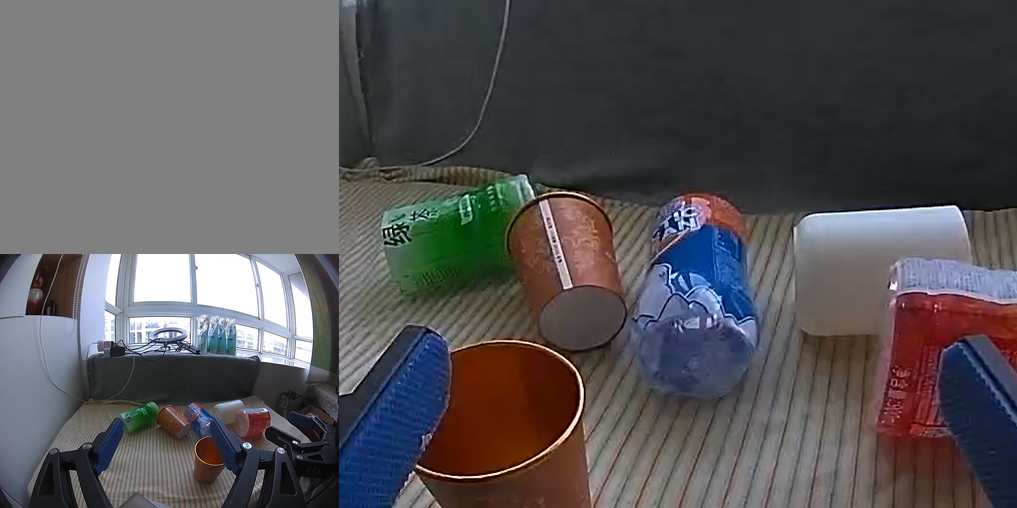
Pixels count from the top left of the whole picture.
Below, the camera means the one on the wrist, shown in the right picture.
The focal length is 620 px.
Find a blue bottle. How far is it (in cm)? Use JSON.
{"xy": [697, 309], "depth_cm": 30.1}
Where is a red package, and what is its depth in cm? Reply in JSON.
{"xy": [1004, 326], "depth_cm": 23.7}
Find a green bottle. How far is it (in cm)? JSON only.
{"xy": [451, 234], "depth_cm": 42.4}
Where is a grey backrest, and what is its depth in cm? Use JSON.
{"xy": [778, 74], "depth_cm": 53.1}
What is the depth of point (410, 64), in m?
0.644
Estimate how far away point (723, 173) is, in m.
0.575
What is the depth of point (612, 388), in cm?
33.6
